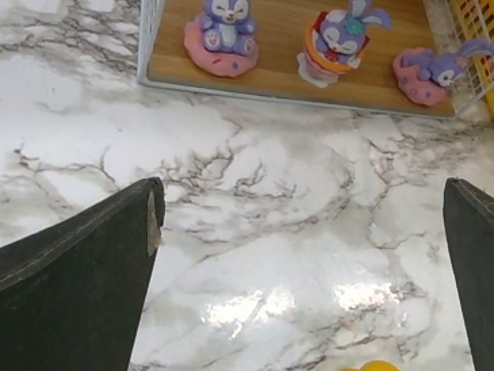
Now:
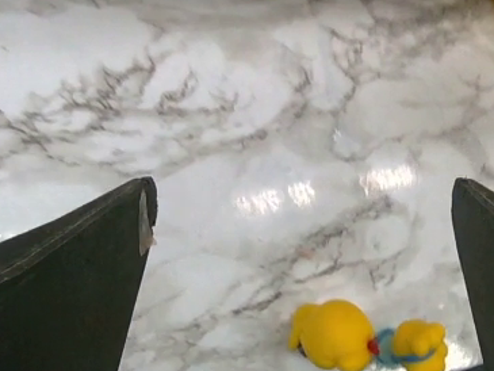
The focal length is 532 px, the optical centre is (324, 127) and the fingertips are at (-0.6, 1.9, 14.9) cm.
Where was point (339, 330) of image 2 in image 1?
out of view
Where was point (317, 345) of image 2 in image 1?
out of view
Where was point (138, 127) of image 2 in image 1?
[218, 204]
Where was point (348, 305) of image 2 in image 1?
[388, 364]
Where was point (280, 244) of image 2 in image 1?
[326, 314]
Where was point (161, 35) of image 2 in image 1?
[239, 132]
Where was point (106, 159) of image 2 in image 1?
[192, 227]
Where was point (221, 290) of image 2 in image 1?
[277, 348]
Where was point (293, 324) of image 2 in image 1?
out of view
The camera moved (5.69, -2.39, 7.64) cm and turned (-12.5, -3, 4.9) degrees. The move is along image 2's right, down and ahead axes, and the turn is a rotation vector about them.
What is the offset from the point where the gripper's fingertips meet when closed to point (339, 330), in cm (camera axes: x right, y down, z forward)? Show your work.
Match in image 1: out of view, so can't triangulate
Depth by eye ≈ 27.1 cm
Right of the camera = (x − centre x) × depth / focal length = (339 − 324) × 27.1 / 532 = 0.8 cm
Down from the camera = (y − centre y) × depth / focal length = (330 − 127) × 27.1 / 532 = 10.3 cm
From the fingertips = (right, down, depth) − fingertips = (0.8, 10.3, 27.1) − (-0.6, 1.9, 14.9) = (1.4, 8.4, 12.2) cm
If I closed now, would that point be between the fingertips? no
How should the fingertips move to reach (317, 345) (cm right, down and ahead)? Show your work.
Match in image 1: out of view, so can't triangulate
Depth by eye ≈ 27.2 cm
Right of the camera ≈ -0.4 cm
Down from the camera ≈ 11.3 cm
From the fingertips = (right, down, depth) − fingertips = (-0.4, 11.3, 27.2) − (-0.6, 1.9, 14.9) = (0.2, 9.4, 12.3) cm
If I closed now, would that point be between the fingertips? no
